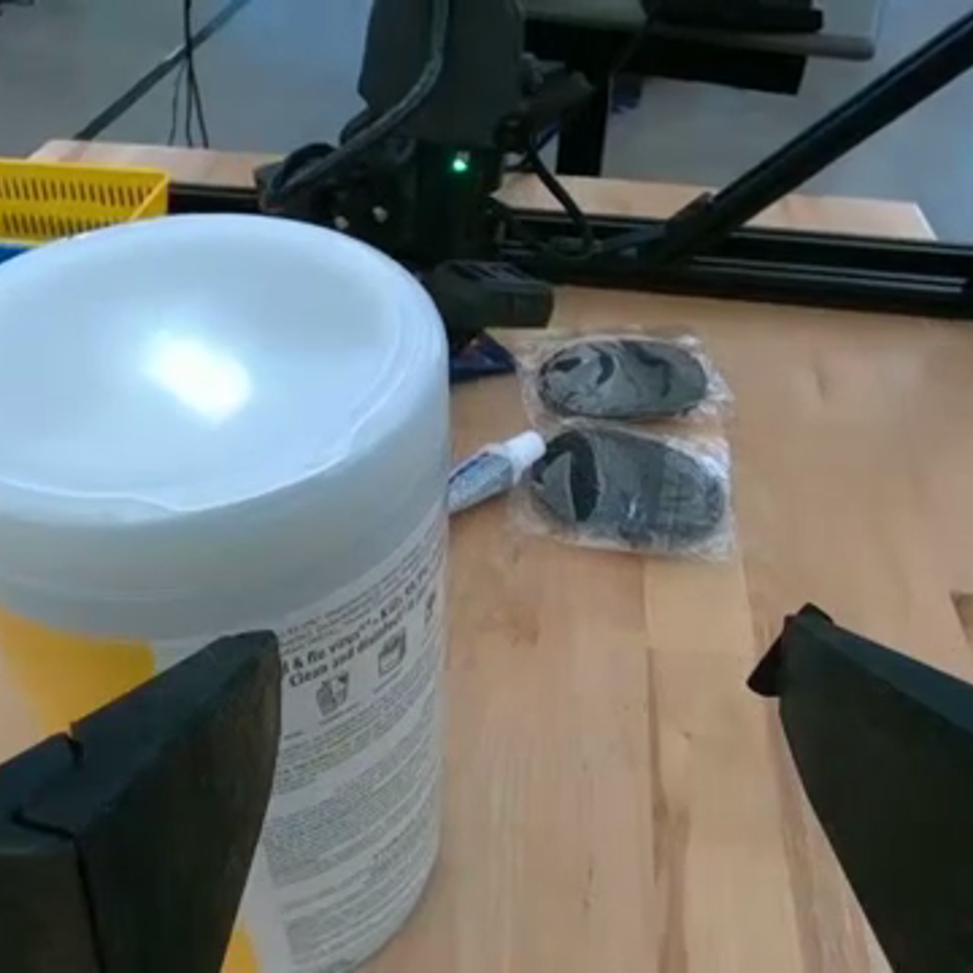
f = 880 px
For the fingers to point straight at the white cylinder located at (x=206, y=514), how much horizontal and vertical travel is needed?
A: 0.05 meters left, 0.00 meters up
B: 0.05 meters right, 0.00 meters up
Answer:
A
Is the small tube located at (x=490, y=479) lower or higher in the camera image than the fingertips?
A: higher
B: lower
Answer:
A
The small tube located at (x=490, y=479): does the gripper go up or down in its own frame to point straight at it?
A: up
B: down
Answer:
B
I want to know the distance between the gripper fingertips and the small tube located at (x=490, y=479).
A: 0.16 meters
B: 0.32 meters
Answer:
B
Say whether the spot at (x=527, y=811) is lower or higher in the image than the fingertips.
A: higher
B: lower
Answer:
B
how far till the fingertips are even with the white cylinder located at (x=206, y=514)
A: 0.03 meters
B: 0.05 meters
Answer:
A
